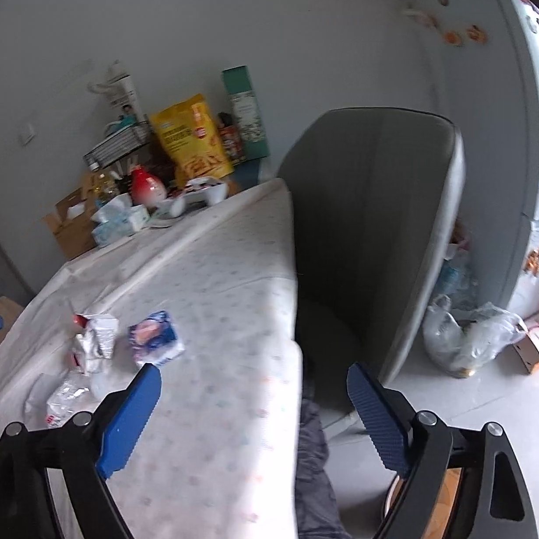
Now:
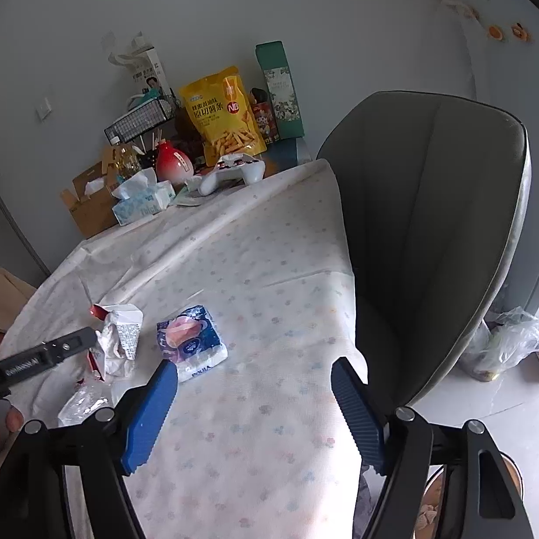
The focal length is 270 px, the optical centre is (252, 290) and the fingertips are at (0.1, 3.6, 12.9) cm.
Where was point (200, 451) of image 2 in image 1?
[160, 425]
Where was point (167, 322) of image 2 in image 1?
[136, 325]
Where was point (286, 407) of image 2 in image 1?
[227, 387]
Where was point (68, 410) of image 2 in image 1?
[56, 397]
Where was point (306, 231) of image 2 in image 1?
[256, 245]
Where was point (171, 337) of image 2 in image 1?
[139, 336]
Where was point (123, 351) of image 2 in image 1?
[101, 352]
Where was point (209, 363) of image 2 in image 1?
[168, 355]
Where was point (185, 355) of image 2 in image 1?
[150, 350]
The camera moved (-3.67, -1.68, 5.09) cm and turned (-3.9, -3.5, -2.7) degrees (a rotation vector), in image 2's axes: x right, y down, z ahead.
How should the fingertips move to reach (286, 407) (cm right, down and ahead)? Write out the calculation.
Same point in image 1: (227, 387)
Lens distortion: too large to triangulate
Depth ~ 18.3 cm
Right of the camera ~ 2.5 cm
Down from the camera ~ 8.6 cm
Offset = (right, down, depth) - fingertips = (2.5, 8.6, 18.3) - (0.1, 3.6, 12.9) = (2.4, 5.0, 5.4) cm
Is that point where the fingertips would close? no
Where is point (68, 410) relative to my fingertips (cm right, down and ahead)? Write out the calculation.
Same point in image 1: (56, 397)
Lens distortion: large, but it has little effect on this depth
Without the rotation = (56, 397) rotated by (3.9, 3.5, 2.7) degrees = (80, 364)
Shift in y = 364 - 410 = -46 px
Pixels from centre = 364 - 290 = 74 px
Depth = (focal length * move down - pixels from centre * move ahead) / shift = (270 * (-1.68) - 74 * 5.09) / (-46) = (-453.6 - 376.66) / (-46) = -830.26 / (-46) = 18.0 cm
Right of the camera ~ -16.3 cm
Down from the camera ~ 10.6 cm
Offset = (right, down, depth) - fingertips = (-16.3, 10.6, 18.0) - (0.1, 3.6, 12.9) = (-16.4, 7.0, 5.1) cm
Is that point where the fingertips would close? no
